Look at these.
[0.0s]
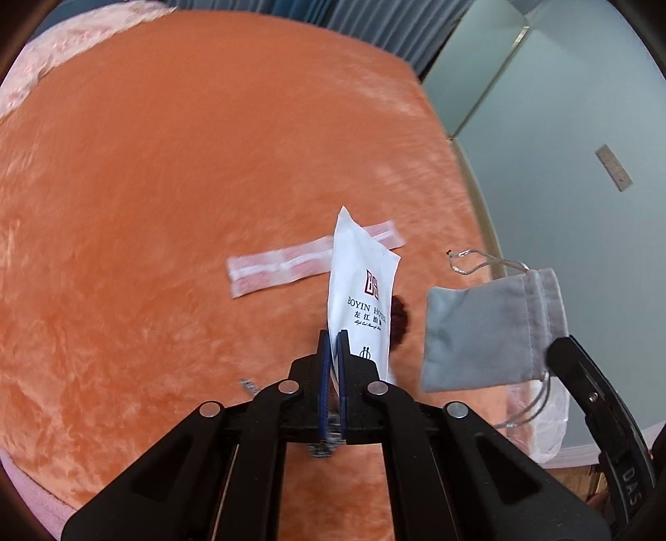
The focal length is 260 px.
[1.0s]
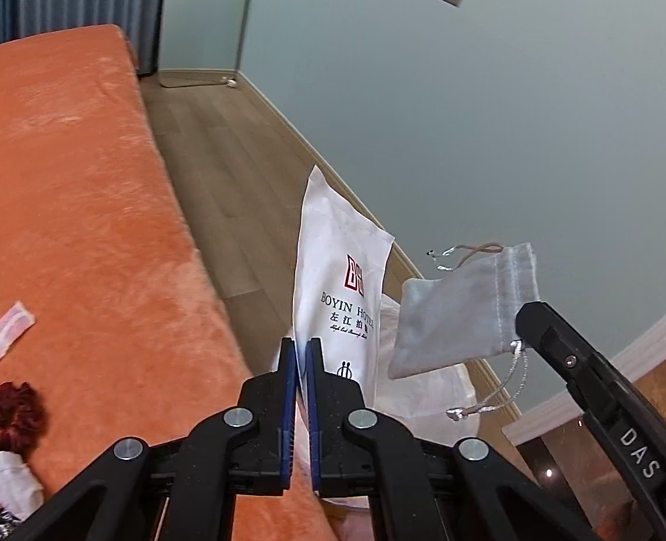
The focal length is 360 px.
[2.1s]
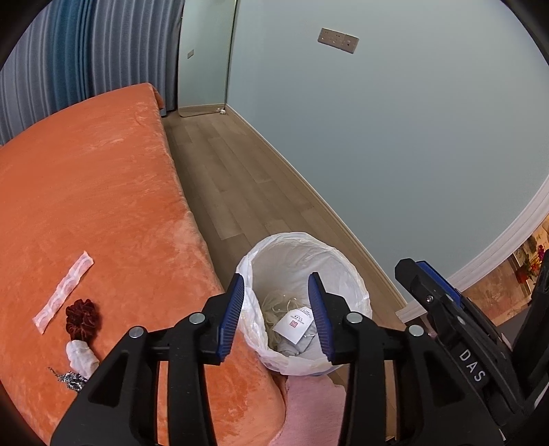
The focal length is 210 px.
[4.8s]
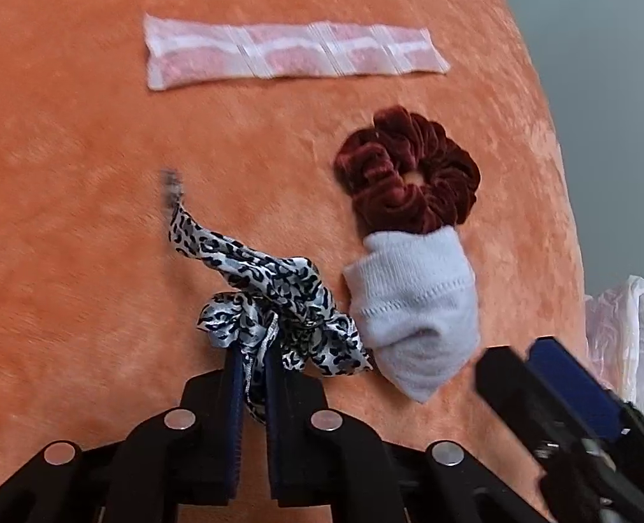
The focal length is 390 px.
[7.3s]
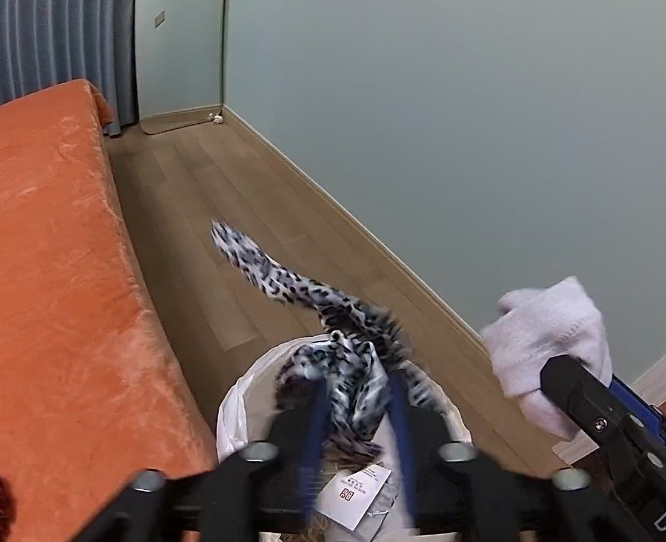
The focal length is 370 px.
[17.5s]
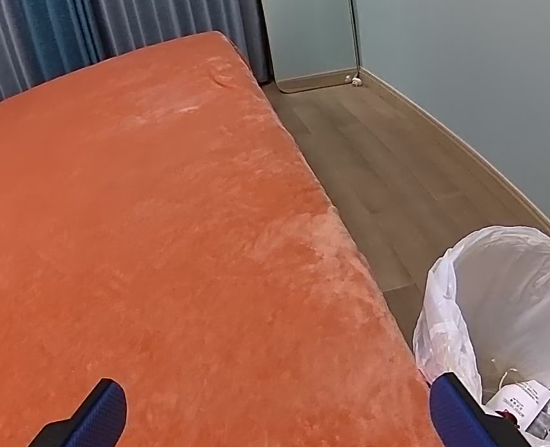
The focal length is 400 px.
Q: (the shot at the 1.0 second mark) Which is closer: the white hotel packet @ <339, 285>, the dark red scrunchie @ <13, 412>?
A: The white hotel packet @ <339, 285> and the dark red scrunchie @ <13, 412> differ in depth, and the closer of them is the white hotel packet.
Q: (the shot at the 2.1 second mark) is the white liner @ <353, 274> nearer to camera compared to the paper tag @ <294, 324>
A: yes
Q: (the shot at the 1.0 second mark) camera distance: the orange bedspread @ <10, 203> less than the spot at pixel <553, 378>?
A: yes
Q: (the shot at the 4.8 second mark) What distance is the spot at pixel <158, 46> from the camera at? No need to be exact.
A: The spot at pixel <158, 46> has a depth from the camera of 15 centimeters.
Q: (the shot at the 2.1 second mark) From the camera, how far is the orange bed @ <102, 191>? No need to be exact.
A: The orange bed @ <102, 191> lies at roughly 40 centimeters from the camera.
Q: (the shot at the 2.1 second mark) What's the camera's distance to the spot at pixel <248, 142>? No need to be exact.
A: The scene depth at the spot at pixel <248, 142> is 156 centimeters.
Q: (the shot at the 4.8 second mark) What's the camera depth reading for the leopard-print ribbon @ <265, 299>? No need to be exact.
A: Seen from the camera, the leopard-print ribbon @ <265, 299> lies at a depth of 11 centimeters.
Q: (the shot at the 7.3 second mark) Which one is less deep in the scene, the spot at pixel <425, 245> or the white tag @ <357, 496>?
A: Looking at the spot at pixel <425, 245> and the white tag @ <357, 496>, what sits nearer the lens is the white tag @ <357, 496>.
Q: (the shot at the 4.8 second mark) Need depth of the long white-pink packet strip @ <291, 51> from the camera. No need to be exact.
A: The long white-pink packet strip @ <291, 51> sits 19 centimeters from the camera.
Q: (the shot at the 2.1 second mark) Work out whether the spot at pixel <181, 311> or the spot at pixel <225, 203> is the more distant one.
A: For the spot at pixel <181, 311> versus the spot at pixel <225, 203>, the deeper object is the spot at pixel <225, 203>.
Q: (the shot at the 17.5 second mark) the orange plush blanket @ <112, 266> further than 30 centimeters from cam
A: yes
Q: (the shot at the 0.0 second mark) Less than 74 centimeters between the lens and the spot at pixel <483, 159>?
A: no
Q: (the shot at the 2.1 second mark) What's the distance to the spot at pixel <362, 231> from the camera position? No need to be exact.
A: The spot at pixel <362, 231> is at a depth of 104 centimeters.
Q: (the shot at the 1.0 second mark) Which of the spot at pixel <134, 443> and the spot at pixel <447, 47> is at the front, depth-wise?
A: Of the spot at pixel <134, 443> and the spot at pixel <447, 47>, nearest the camera position is the spot at pixel <134, 443>.
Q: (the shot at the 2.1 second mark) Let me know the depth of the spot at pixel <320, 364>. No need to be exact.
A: Looking through the camera, the spot at pixel <320, 364> is about 26 centimeters away.
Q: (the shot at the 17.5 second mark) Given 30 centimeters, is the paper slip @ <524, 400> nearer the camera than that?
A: no
